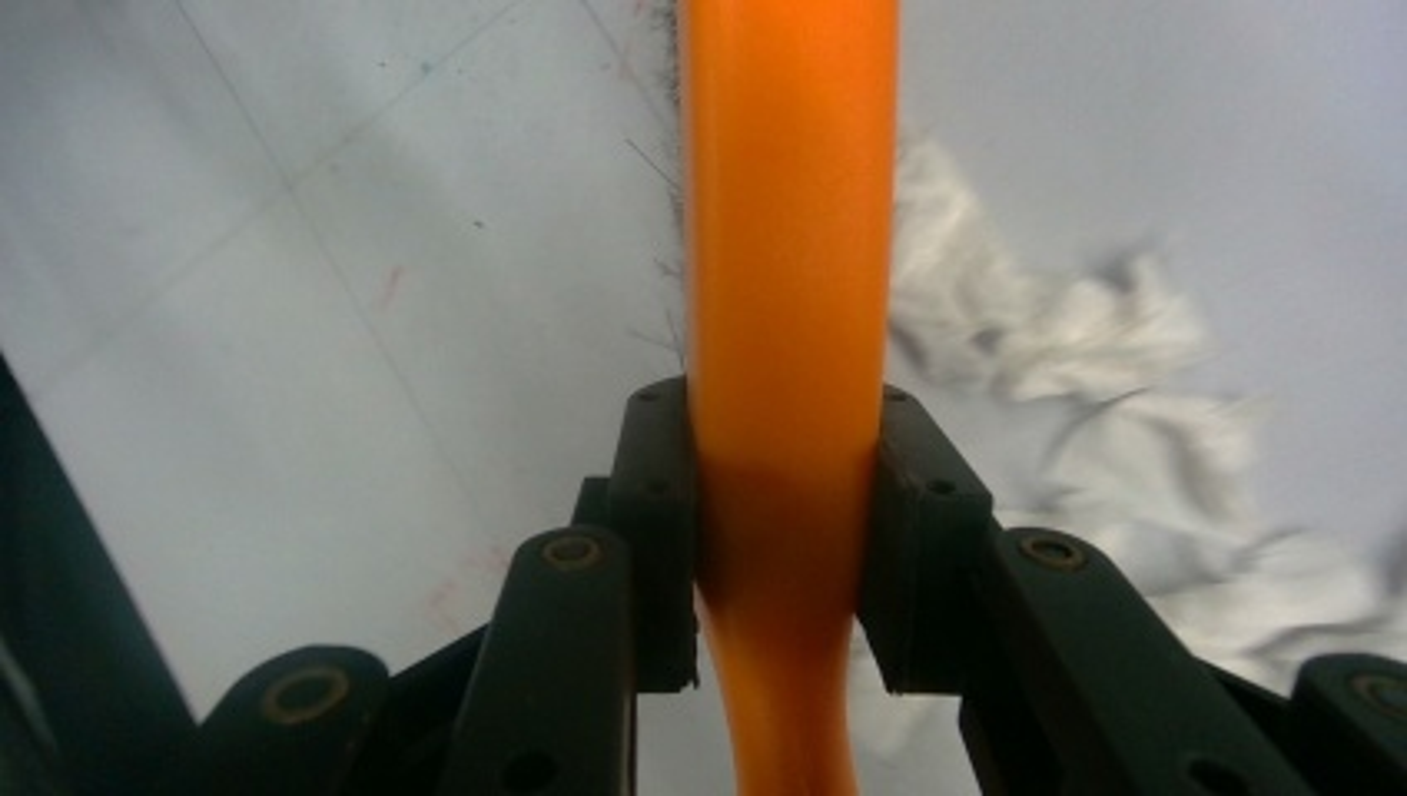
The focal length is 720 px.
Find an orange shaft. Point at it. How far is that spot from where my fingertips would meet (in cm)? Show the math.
Where the fingertips would meet: pixel (759, 439), depth ≈ 11.2 cm
Orange shaft: pixel (791, 333), depth ≈ 8.0 cm
Ahead = object depth − fingertip depth = 8.0 − 11.2 = -3.2 cm
Right of the fingertips ≈ 0.1 cm
Down from the fingertips ≈ -1.4 cm
Total distance = √(ahead² + right² + down²) = √((-3.2)² + 0.1² + (-1.4)²) = 3.5 cm
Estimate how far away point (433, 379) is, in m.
0.185
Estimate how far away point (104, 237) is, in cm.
20.3
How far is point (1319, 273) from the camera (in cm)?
14.3
